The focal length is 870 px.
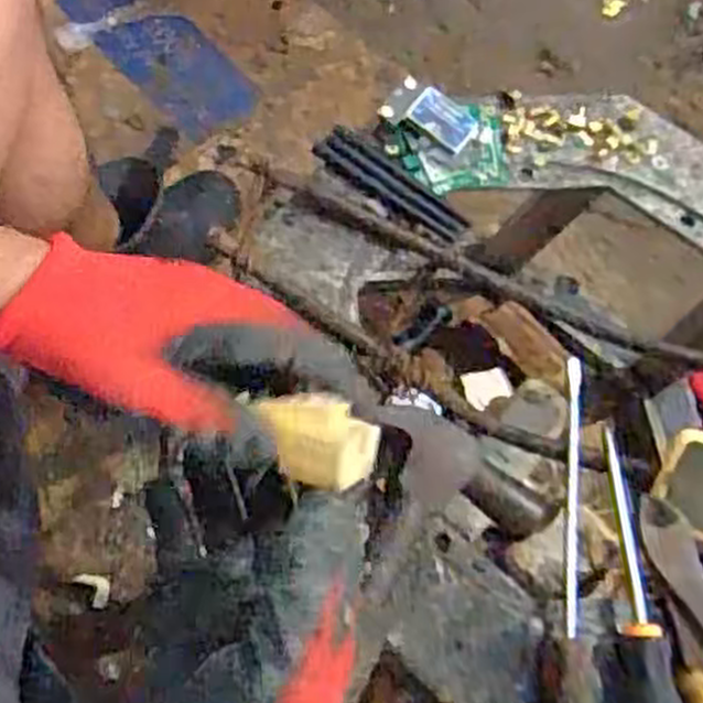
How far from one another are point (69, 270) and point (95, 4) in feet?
2.40

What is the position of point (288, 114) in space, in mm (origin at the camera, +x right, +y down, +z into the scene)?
(-74, -280, 1003)

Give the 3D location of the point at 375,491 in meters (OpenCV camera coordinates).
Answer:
(0.009, 0.072, 0.508)

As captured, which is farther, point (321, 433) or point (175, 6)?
point (175, 6)

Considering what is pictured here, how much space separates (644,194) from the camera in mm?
611

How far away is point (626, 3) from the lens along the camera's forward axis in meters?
1.14

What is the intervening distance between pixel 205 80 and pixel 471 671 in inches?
28.44

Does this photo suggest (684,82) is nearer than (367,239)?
No

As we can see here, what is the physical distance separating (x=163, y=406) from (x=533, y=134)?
36.4 centimetres

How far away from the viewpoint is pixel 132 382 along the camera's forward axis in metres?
0.35

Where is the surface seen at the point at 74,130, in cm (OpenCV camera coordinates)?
(-19.4, -15.4, 57.6)

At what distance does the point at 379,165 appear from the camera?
0.58 metres

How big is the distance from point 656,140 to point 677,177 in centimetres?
3.0

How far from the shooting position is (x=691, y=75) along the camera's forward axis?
1.15 metres

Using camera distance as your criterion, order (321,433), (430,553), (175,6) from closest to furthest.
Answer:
(321,433)
(430,553)
(175,6)

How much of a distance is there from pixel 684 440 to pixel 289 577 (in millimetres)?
282

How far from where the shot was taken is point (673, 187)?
613mm

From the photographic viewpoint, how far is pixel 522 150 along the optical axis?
24.01 inches

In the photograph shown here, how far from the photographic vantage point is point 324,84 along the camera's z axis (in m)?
1.02

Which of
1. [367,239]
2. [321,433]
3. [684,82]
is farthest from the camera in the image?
[684,82]

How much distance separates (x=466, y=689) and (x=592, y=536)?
1.244 ft

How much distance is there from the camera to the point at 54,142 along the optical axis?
559 millimetres
